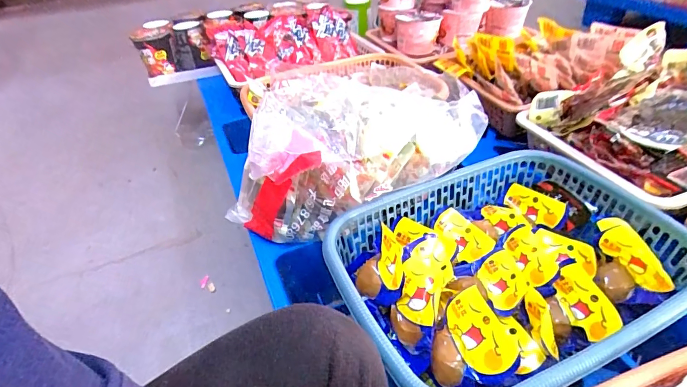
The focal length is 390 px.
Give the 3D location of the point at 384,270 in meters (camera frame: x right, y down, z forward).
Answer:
(0.043, 0.080, 0.409)

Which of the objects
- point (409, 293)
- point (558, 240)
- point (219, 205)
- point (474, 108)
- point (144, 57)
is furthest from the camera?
point (144, 57)

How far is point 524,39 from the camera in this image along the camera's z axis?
2.959 feet

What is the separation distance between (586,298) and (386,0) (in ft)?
2.58

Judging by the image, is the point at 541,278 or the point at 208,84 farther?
the point at 208,84

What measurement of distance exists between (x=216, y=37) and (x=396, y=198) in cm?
71.2

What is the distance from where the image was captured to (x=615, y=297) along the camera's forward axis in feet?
1.29

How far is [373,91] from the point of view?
21.23 inches

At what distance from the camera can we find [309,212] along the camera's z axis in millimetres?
492

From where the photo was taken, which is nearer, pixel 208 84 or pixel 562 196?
pixel 562 196

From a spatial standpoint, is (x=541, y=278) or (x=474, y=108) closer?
(x=541, y=278)

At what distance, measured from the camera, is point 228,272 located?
66.6cm

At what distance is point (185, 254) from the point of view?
2.342ft

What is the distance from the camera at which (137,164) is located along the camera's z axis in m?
0.96

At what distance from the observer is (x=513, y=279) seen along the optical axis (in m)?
0.42

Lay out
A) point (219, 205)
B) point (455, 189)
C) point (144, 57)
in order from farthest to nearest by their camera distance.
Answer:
1. point (144, 57)
2. point (219, 205)
3. point (455, 189)

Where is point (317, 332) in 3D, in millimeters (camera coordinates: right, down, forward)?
(-18, 95, 266)

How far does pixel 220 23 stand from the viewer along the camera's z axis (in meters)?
1.06

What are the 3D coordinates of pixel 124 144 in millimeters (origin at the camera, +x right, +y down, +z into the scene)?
(-596, -134, 1065)

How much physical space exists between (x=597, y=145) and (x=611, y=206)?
10.7 cm

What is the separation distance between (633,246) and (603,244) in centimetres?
2.9

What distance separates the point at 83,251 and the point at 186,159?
31.1 cm

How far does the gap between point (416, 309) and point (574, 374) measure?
0.428 feet
